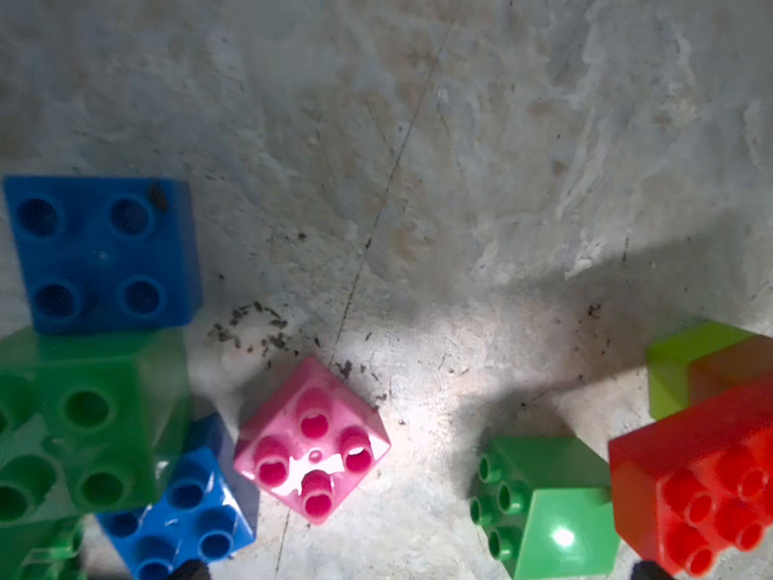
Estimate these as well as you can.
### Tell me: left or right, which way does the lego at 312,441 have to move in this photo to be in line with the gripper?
right

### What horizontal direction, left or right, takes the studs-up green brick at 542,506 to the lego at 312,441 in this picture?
left

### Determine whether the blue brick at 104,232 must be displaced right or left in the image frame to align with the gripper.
right

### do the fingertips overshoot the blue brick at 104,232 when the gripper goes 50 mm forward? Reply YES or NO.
YES

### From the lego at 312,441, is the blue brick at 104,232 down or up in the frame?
up

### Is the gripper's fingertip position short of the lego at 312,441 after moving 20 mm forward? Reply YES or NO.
YES

